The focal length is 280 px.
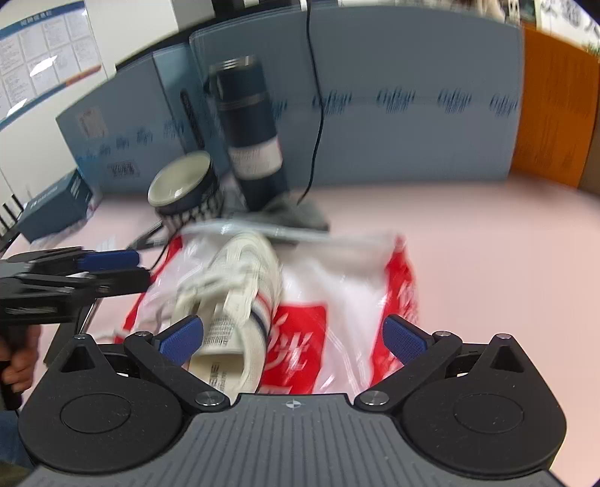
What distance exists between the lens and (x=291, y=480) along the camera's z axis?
0.035 meters

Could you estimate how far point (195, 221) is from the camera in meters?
0.389

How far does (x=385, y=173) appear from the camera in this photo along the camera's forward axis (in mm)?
409

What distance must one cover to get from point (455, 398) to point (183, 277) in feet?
1.106

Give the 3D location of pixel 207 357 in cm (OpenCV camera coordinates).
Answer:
(-6.7, 8.7, 20.8)

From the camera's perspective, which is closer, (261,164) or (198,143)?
(261,164)

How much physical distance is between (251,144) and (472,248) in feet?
0.993

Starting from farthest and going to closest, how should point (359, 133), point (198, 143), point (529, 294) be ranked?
point (198, 143) → point (359, 133) → point (529, 294)

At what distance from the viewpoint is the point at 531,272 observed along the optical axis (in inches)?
9.83

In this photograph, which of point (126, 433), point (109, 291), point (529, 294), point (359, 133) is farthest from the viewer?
point (359, 133)

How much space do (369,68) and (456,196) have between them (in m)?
0.231

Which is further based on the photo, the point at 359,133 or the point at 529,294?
the point at 359,133

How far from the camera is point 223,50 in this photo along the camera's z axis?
0.296m

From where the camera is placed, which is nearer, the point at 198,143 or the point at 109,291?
the point at 109,291

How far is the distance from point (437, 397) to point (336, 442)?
27 millimetres

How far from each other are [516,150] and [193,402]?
0.579 metres

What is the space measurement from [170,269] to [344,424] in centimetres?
34.6

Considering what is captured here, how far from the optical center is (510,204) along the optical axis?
339 millimetres

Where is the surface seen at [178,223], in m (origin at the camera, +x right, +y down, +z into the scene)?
(-0.163, -0.039, 0.383)

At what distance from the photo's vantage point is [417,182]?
0.412m

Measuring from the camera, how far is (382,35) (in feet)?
0.855

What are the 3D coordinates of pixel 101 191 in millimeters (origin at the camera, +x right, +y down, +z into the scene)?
(-531, -165, 645)

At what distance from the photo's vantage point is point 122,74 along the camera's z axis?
1.162ft
